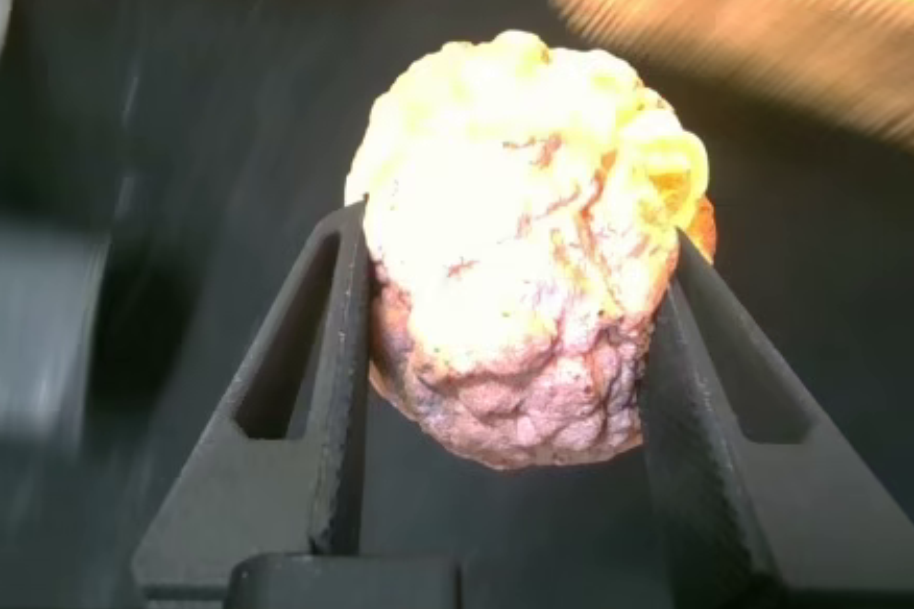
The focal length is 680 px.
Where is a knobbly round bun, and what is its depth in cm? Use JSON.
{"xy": [528, 176], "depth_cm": 9.7}
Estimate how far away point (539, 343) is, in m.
0.094
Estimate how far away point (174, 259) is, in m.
0.241
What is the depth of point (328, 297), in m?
0.107
